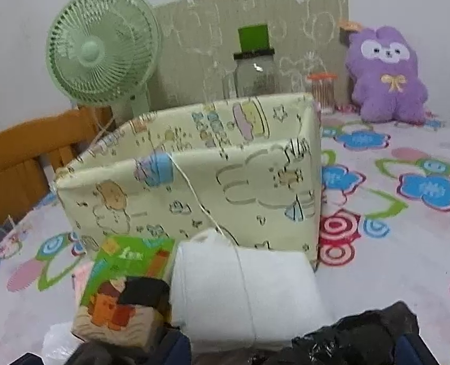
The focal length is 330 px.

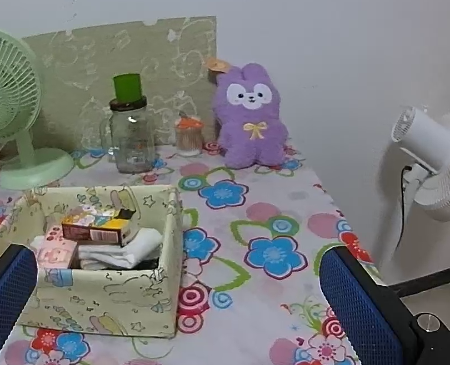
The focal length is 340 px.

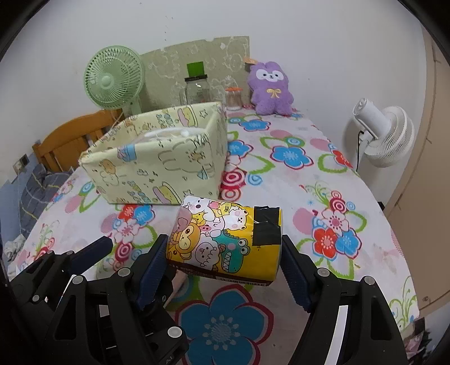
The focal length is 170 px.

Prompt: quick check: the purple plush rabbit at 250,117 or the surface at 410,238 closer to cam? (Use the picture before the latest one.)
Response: purple plush rabbit at 250,117

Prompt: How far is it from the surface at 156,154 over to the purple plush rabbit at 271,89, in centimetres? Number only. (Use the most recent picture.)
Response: 43.7

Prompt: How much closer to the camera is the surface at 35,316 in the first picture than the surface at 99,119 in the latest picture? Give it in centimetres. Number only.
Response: 34.5

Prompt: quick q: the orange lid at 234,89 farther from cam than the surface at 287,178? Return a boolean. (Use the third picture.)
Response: True

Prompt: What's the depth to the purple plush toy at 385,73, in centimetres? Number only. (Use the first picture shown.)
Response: 48.6

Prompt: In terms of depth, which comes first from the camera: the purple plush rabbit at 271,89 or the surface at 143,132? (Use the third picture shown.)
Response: surface at 143,132

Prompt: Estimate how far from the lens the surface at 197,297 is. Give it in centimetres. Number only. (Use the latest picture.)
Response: 13.7

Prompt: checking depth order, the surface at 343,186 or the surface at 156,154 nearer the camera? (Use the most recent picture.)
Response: surface at 156,154

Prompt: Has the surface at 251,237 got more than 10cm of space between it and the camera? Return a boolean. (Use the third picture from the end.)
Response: True

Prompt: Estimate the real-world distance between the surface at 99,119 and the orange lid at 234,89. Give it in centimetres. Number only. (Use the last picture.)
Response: 60.2

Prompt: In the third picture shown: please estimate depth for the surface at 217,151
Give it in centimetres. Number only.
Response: 20.2

